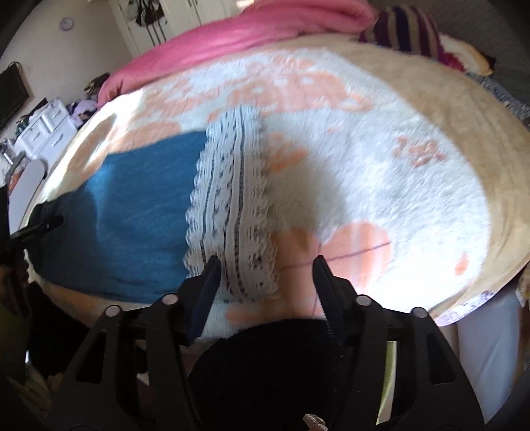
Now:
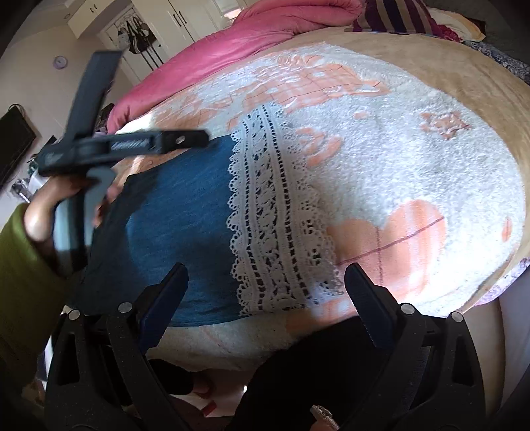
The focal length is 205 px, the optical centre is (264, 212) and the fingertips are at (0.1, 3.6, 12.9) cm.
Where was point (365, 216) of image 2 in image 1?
[311, 229]
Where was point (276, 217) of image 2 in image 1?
[228, 218]
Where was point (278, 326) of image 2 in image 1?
[219, 316]
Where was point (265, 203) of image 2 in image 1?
[221, 203]
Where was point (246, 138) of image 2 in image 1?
[219, 137]
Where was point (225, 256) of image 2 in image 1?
[180, 244]
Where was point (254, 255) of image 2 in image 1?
[205, 249]
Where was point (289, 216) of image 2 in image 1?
[239, 219]
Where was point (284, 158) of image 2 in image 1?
[246, 164]
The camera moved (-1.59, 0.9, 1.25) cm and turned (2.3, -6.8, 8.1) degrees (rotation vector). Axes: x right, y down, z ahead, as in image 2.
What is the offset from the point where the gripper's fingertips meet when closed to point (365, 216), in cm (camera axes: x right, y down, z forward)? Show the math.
In image 1: (311, 229)
Lens distortion: too large to triangulate
Depth by eye ≈ 12.5 cm
Right of the camera ≈ 6.8 cm
Down from the camera ≈ 0.3 cm
From the fingertips = (right, down, depth) - fingertips = (6.8, 0.3, 12.5) - (0.1, 3.6, 12.9) = (6.7, -3.3, -0.4) cm
Between the fingers? no
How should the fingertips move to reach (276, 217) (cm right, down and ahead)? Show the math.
In image 1: (228, 218)
Lens distortion: small
Without the rotation = (228, 218) rotated by (-2.3, 6.8, -8.1) degrees = (254, 229)
Parallax in x = 254 - 276 = -22 px
Pixels from centre = 254 - 264 = -10 px
Depth = (focal length * move right - pixels from centre * move ahead) / parallax = (205 * (-1.59) - (-10) * 1.25) / (-22) = (-325.95 - (-12.5)) / (-22) = -313.45 / (-22) = 14.2 cm
Right of the camera = (x - centre x) * depth / focal length = (276 - 264) * 14.2 / 205 = 0.8 cm
Down from the camera = (y - centre y) * depth / focal length = (217 - 212) * 14.2 / 205 = 0.3 cm
From the fingertips = (right, down, depth) - fingertips = (0.8, 0.3, 14.2) - (0.1, 3.6, 12.9) = (0.7, -3.3, 1.3) cm
Between the fingers? no
